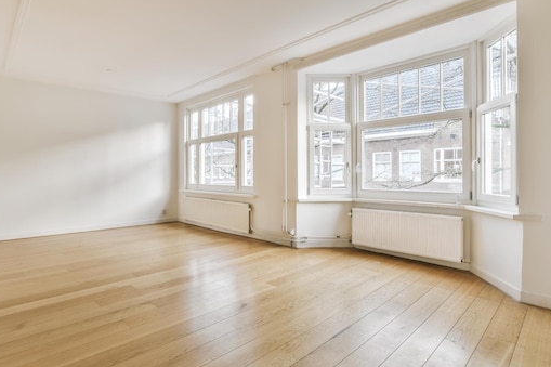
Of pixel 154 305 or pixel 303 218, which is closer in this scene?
pixel 154 305

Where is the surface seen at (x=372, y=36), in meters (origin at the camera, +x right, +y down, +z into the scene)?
(1.12, -1.69, 3.47)

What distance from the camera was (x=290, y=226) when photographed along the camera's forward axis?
4.54 metres

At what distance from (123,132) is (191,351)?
542 centimetres

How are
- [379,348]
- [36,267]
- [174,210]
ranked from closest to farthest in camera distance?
[379,348], [36,267], [174,210]

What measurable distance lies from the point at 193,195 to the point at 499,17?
572 cm

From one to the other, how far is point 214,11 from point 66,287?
9.87 ft

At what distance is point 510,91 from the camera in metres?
2.82

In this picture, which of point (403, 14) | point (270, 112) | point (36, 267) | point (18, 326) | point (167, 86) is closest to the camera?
point (18, 326)

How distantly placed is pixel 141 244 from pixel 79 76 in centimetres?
290

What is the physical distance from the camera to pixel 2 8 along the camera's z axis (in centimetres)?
305

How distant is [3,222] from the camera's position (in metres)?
5.26

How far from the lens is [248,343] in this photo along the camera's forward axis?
2.04 meters

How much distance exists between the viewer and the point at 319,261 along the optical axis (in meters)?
3.80

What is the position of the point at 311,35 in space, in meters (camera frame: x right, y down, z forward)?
(0.42, -1.71, 3.52)

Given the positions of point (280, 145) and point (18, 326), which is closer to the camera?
point (18, 326)

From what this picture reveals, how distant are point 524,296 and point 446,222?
100cm

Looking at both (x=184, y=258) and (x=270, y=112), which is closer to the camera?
(x=184, y=258)

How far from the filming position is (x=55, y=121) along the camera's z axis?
18.5ft

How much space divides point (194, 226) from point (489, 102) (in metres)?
5.38

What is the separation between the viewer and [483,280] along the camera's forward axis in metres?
3.05

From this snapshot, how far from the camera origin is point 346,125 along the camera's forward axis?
4.36m

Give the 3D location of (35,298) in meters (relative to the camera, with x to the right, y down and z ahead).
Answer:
(-2.08, 0.99, 2.89)
